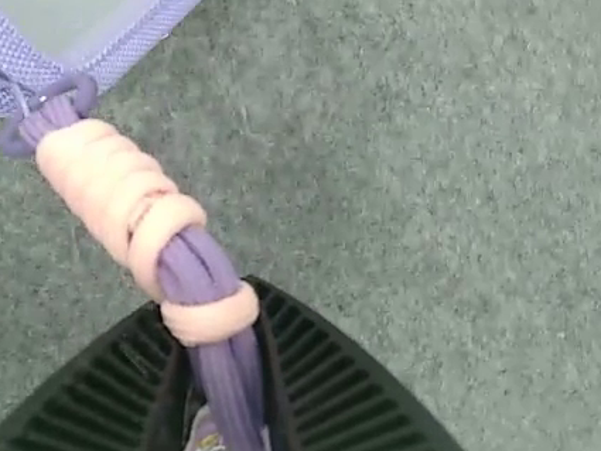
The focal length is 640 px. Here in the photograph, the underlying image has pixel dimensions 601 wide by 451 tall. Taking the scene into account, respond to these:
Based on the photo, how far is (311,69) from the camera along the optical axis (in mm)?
315

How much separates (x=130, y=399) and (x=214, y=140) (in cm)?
21.2

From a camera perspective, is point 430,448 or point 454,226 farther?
point 454,226

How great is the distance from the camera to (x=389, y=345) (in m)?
0.368

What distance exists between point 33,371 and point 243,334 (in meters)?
0.194

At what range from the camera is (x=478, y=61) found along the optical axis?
1.221ft

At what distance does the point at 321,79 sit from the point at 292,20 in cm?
3.3

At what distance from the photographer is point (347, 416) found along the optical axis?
0.297ft

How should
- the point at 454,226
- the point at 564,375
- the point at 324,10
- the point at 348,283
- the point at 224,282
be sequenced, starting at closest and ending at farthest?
1. the point at 224,282
2. the point at 324,10
3. the point at 348,283
4. the point at 454,226
5. the point at 564,375

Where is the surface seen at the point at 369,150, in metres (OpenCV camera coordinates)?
(0.037, -0.040, 0.342)

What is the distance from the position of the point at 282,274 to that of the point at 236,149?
0.226ft

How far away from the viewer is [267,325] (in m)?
0.111

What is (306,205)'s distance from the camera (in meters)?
0.326

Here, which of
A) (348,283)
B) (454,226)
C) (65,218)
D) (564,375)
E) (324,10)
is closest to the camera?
(65,218)

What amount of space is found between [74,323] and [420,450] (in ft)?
0.721

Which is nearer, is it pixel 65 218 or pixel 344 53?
pixel 65 218

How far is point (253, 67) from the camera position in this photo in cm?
29.8

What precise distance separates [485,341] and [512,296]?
3.4cm

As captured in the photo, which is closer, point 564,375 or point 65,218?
point 65,218

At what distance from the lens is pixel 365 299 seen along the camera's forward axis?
355 mm

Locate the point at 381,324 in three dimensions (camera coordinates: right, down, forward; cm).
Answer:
(4.5, 5.5, 36.3)

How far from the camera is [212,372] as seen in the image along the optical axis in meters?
0.107

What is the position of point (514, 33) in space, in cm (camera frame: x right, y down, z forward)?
(12.8, -11.6, 38.3)
